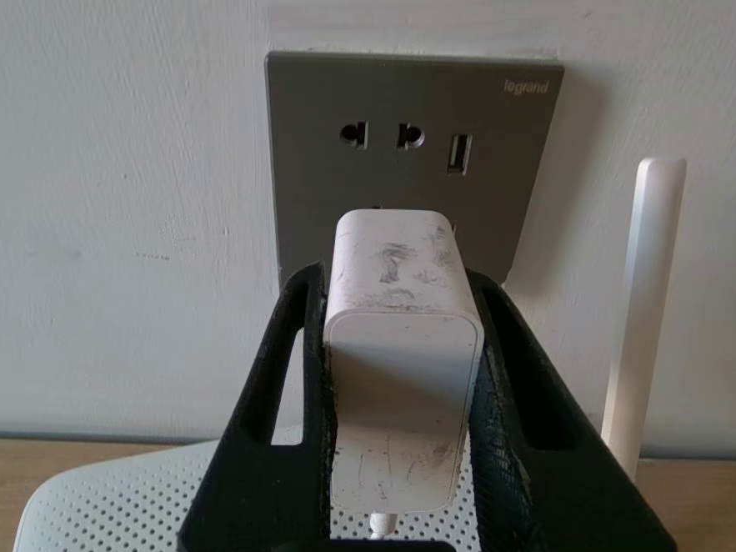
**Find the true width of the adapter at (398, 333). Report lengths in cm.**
Looks like 2.7 centimetres.

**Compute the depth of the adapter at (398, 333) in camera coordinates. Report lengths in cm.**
About 9.6 centimetres.

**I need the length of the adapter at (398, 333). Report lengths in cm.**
Best guess, 6.8 centimetres.

